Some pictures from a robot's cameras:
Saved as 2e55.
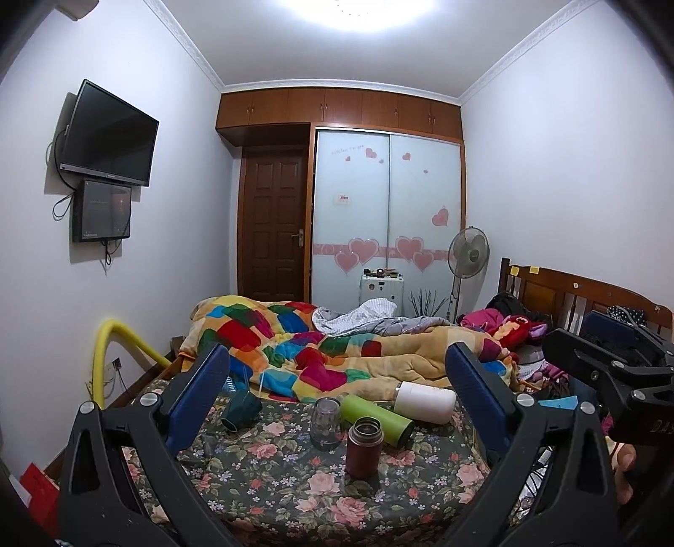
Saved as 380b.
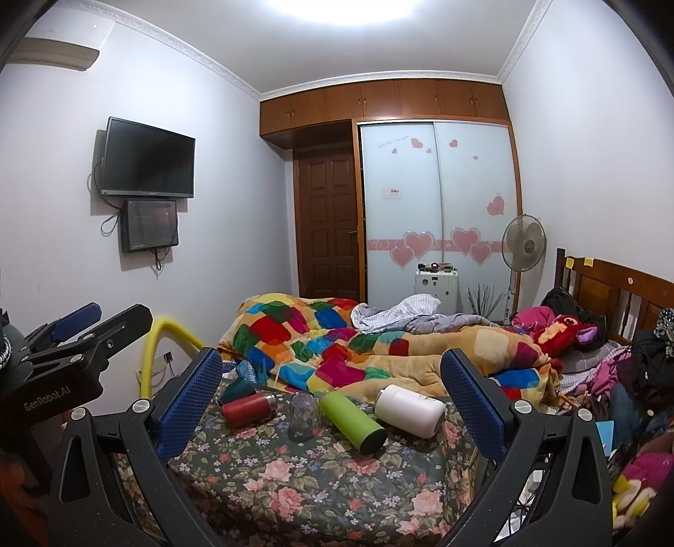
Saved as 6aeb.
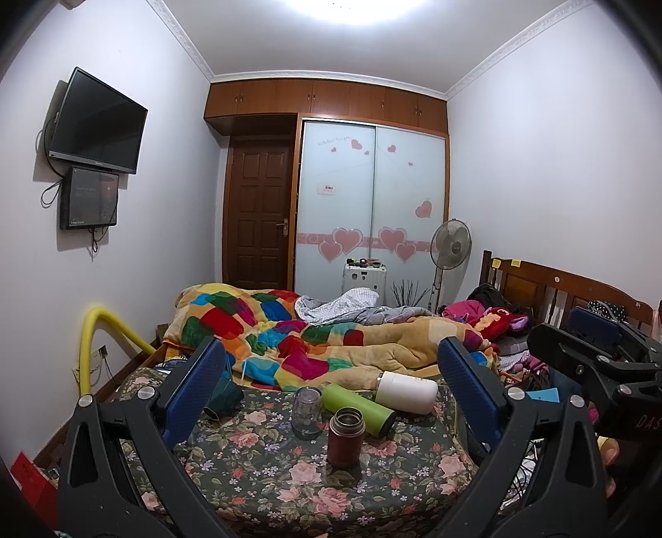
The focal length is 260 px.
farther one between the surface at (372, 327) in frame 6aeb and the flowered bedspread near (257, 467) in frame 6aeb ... the surface at (372, 327) in frame 6aeb
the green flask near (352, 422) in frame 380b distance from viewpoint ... 44.7 cm
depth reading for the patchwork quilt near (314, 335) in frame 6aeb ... 103.9 cm
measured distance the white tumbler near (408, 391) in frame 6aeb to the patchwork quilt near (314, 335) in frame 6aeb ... 60.6 cm
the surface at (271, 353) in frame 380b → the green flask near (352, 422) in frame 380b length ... 56.2 cm
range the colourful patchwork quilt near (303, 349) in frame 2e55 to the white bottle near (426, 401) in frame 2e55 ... 59.5 cm
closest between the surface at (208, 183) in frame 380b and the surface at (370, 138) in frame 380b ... the surface at (208, 183) in frame 380b
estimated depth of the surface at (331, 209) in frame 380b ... 303.8 cm
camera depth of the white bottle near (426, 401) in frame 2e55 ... 48.3 cm
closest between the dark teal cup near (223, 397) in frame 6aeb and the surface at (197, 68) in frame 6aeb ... the dark teal cup near (223, 397) in frame 6aeb
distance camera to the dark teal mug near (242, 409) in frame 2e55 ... 46.3 cm
